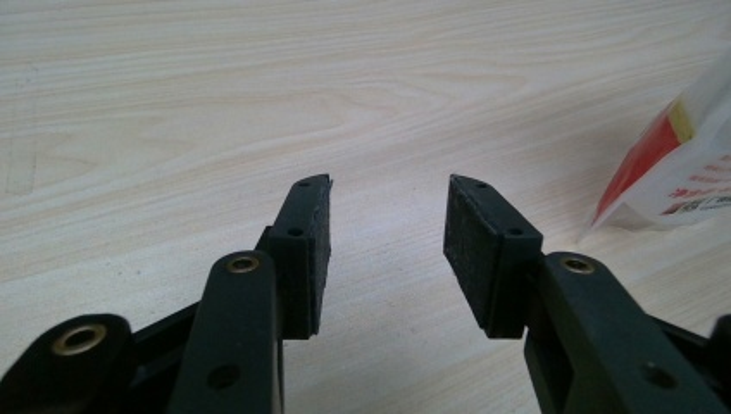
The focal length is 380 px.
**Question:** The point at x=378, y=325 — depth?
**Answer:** Roughly 13.7 cm from the viewpoint.

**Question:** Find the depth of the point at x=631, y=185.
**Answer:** Roughly 14.2 cm.

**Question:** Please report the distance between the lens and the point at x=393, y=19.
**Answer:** Depth: 25.6 cm.

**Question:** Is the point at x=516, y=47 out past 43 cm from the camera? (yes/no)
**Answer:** No.

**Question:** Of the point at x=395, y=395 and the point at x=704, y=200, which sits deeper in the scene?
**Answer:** The point at x=704, y=200 is the more distant one.

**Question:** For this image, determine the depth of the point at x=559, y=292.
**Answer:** Maybe 6.6 cm.

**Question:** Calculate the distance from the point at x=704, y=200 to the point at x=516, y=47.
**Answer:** approx 15.4 cm

